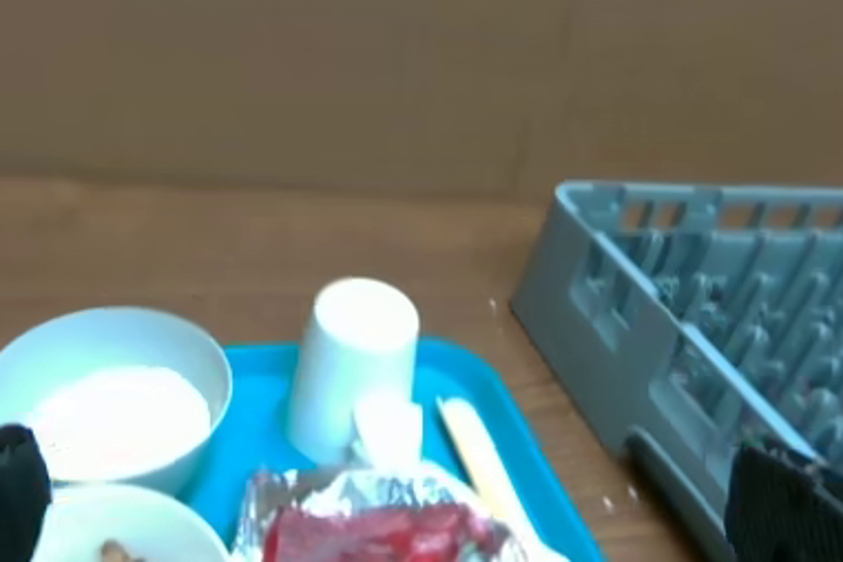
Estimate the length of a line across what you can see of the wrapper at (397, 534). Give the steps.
Real size ≈ 12.4 cm
Opposite edges: (237, 534), (507, 534)
Apparent size = 507 − 237 = 270 px
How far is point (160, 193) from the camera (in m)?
0.622
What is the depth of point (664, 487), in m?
0.418
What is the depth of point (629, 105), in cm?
71.1
